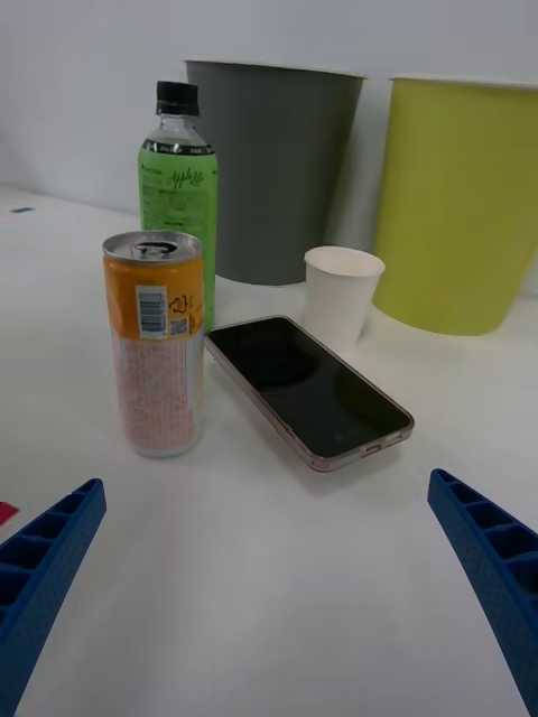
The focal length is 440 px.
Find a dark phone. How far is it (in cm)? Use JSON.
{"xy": [305, 387], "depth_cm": 29.8}
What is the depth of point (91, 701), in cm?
17.1
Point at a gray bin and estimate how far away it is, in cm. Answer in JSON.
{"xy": [280, 167], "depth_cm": 46.1}
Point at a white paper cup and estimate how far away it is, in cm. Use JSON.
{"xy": [341, 296], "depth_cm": 37.8}
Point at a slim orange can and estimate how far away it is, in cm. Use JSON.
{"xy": [154, 341], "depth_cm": 23.3}
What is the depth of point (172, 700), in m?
0.173
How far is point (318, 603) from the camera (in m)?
0.212
